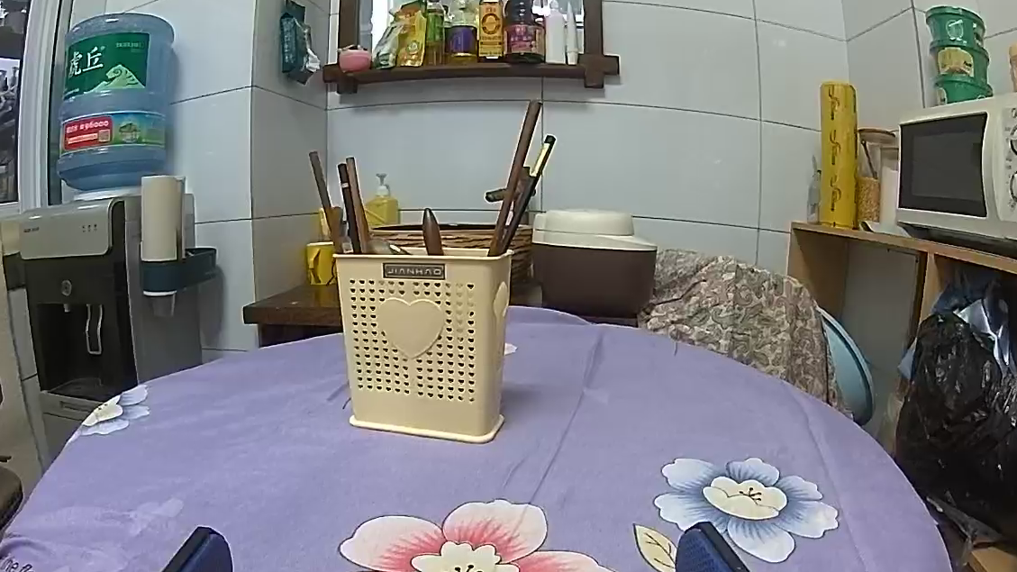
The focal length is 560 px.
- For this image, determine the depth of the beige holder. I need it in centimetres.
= 44.2
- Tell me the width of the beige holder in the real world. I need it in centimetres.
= 13.5
